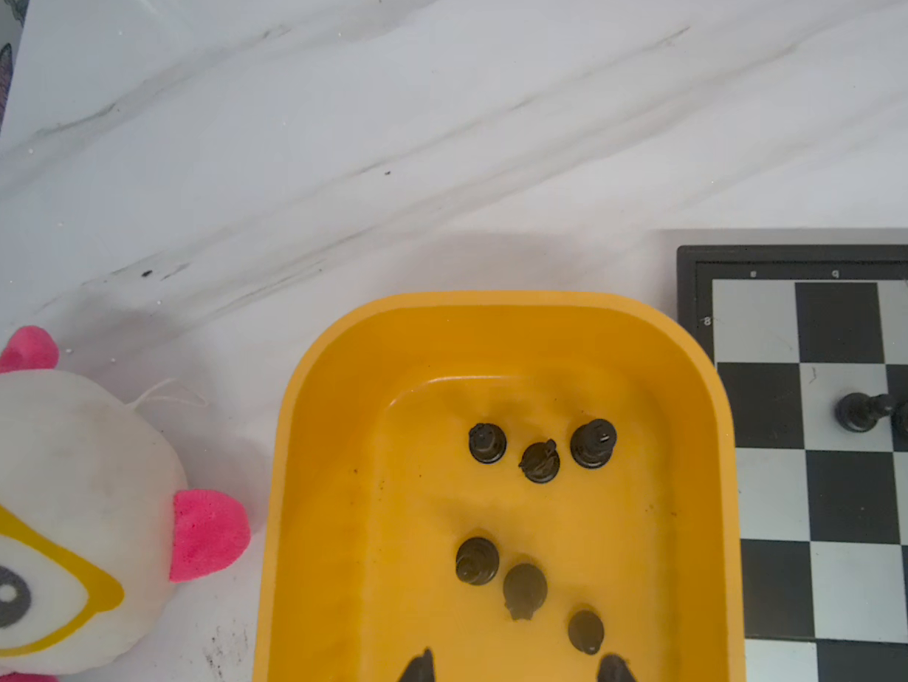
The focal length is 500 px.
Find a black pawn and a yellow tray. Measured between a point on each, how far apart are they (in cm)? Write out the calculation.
Black pawn: at (861, 411), depth: about 20.4 cm
Yellow tray: at (428, 365), depth: about 23.5 cm
Offset in the image plane: about 18.5 cm
Depth offset = 23.5 - 20.4 = 3.1 cm
Straight-line distance = sqrt(offset in the image plane^2 + depth offset^2) = sqrt(18.5^2 + 3.1^2) = 18.8 cm
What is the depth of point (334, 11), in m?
0.289
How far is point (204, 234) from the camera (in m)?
0.272
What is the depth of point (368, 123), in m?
0.276
